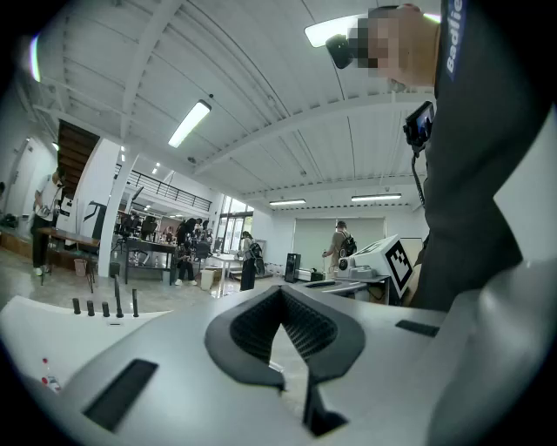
### Depth ordering question: the surface at x=318, y=279 in front of the surface at x=316, y=143 relative to the camera?
No.

### As seen in the photo, which lies farther from the camera: the surface at x=165, y=276 or the surface at x=306, y=191?
surface at x=306, y=191

### Estimate the distance from the camera to the surface at x=371, y=233. (Unit: m) Number only.
4.05

### Which is nearer to us in this shot, the surface at x=306, y=158 or the surface at x=226, y=233?
surface at x=306, y=158

### If you measured straight from the surface at x=318, y=279 to the surface at x=306, y=191 with a ruler, what would you get in m? Number only.
2.89

